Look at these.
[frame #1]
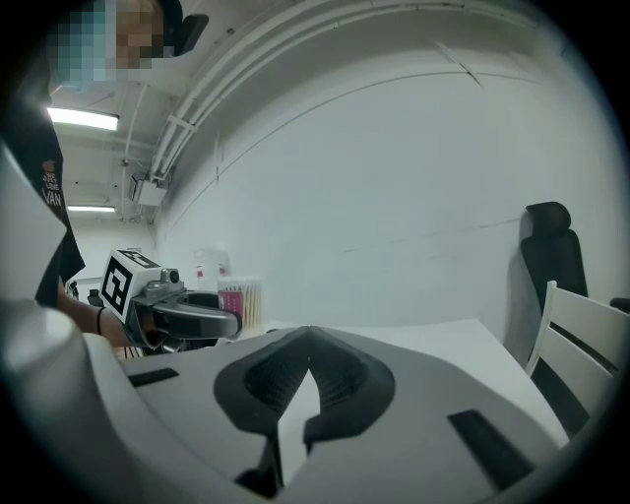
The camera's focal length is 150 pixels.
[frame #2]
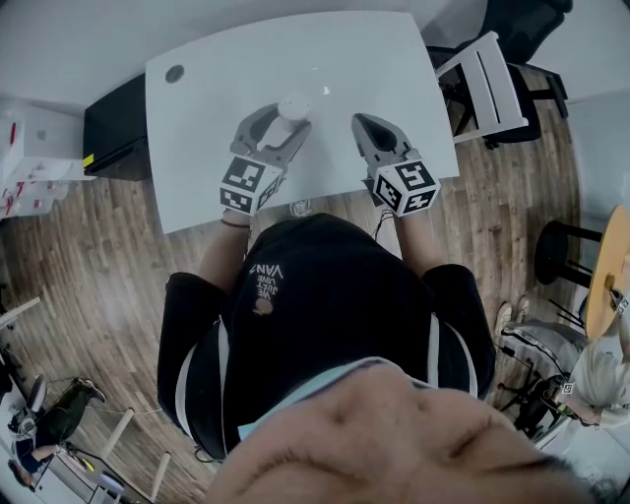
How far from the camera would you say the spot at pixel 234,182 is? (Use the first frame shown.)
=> 1.214 m
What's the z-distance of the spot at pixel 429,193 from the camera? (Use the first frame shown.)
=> 0.590 m
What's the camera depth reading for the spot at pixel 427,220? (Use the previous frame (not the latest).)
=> 0.607 m
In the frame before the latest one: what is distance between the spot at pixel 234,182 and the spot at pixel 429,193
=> 1.491 m
